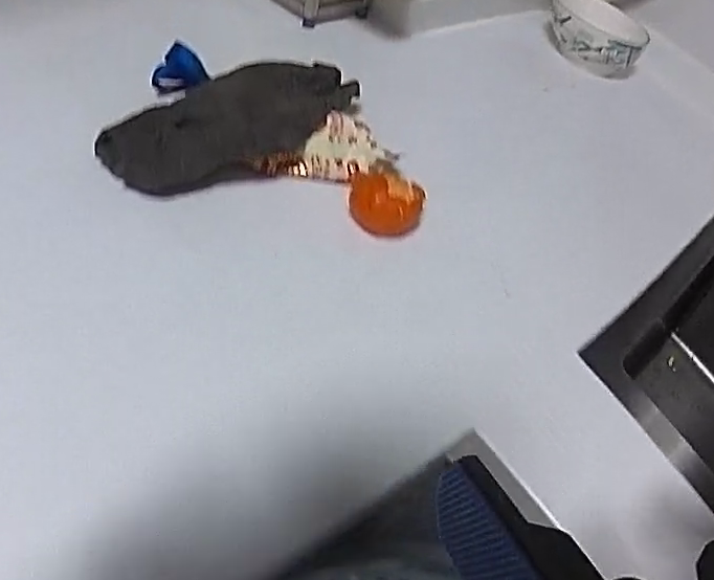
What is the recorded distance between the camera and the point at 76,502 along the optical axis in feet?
0.812

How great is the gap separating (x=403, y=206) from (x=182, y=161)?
0.446 feet

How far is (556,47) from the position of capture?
67.7 centimetres

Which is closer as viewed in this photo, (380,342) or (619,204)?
(380,342)

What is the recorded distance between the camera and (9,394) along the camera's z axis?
270 millimetres

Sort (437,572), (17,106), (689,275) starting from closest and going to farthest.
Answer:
1. (437,572)
2. (17,106)
3. (689,275)

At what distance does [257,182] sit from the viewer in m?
0.408

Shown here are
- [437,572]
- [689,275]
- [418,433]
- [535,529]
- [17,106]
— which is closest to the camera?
[535,529]

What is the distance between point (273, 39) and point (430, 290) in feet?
0.975

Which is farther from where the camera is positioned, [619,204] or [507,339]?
[619,204]

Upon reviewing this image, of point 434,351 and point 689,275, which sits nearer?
point 434,351

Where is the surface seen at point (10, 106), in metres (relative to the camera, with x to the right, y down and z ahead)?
(-0.249, -0.138, 0.408)

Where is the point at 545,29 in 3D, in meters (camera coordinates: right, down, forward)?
(0.241, -0.303, 0.708)

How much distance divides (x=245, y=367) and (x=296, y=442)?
0.047 metres

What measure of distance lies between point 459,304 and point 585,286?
0.105m

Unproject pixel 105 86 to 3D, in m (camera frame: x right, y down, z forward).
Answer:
(-0.186, -0.157, 0.444)

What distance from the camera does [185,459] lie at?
0.275 meters

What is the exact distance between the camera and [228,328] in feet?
1.077

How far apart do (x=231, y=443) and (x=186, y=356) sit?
0.053m

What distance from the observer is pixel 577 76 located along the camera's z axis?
2.100ft

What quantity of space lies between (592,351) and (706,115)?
1.572 feet

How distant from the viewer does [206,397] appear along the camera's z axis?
299 mm

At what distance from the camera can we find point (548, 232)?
1.463 ft
